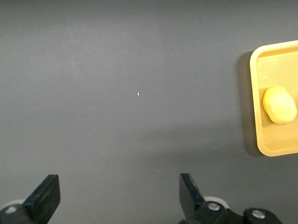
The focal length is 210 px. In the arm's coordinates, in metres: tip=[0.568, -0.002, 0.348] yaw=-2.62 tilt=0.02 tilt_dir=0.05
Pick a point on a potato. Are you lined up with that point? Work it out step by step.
Potato: at (280, 104)
Spot straight below the gripper: (131, 122)
Error right in the image ≈ 0.323 m
Error up in the image ≈ 0.043 m
Image right, in the arm's axes = (cos(yaw), sin(yaw)) = (cos(-2.62), sin(-2.62)) = (-0.867, -0.498)
Image up, in the arm's axes = (-sin(yaw), cos(yaw)) = (0.498, -0.867)
Move = error right × image right + error up × image up = 0.323 × (-0.867, -0.498) + 0.043 × (0.498, -0.867) = (-0.259, -0.198) m
New position = tip + move = (0.568, -0.002) + (-0.259, -0.198) = (0.309, -0.200) m
Distance to move = √((-0.259)² + (-0.198)²) = 0.326 m
Lined up (within 0.02 m)? 0.326 ≥ 0.02, so no
